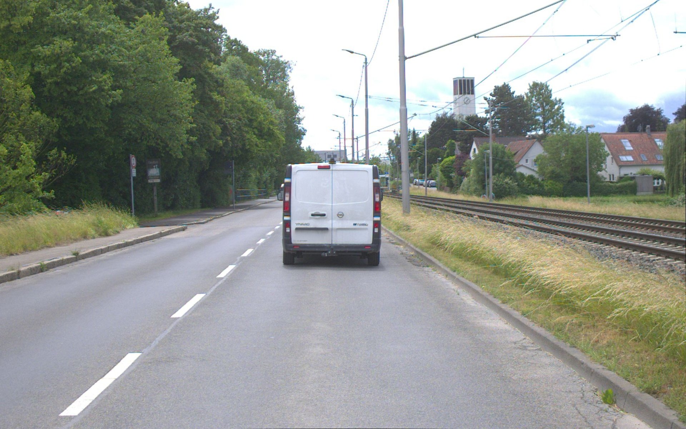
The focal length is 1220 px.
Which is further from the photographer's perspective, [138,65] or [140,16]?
[140,16]

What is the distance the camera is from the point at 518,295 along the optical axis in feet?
50.1

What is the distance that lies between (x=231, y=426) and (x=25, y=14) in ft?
158

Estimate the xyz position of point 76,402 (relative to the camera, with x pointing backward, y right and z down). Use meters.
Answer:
(-8.76, -1.89, 1.37)

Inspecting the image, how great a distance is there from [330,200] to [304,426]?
46.6ft

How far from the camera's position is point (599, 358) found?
985 centimetres

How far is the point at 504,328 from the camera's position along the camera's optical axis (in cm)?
1311

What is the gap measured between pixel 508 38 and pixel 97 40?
70.3 ft

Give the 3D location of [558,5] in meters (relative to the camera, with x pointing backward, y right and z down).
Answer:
(-37.00, 6.59, -6.13)

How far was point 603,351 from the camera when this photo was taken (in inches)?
399

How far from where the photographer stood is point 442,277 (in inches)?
804

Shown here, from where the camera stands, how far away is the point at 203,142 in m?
64.2

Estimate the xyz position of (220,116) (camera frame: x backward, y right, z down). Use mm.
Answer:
(-69486, -6831, -5289)

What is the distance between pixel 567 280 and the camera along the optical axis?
12.1 metres

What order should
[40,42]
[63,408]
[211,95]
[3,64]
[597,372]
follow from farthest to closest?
[211,95] → [40,42] → [3,64] → [597,372] → [63,408]

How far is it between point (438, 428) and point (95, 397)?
8.47 feet

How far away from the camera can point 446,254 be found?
2461 cm

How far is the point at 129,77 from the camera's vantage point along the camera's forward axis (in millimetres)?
54305

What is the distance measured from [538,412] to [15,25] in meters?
44.7

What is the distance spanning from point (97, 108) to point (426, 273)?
1304 inches

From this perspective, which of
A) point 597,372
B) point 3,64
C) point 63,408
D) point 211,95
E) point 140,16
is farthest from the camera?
point 211,95

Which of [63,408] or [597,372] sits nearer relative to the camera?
[63,408]

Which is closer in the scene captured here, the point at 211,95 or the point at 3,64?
the point at 3,64
